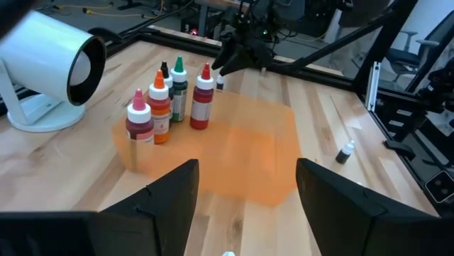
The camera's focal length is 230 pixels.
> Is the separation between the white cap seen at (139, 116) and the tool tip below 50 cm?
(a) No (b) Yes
(b) Yes
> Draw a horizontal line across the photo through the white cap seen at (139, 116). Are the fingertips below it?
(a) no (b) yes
(b) yes
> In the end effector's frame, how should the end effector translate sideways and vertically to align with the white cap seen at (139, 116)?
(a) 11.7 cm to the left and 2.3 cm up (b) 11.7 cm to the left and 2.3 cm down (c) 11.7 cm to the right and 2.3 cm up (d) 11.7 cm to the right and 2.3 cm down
(b) 11.7 cm to the left and 2.3 cm down
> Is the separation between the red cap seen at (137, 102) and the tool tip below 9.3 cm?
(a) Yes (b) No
(b) No
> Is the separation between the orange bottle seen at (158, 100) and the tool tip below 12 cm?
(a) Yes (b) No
(b) No
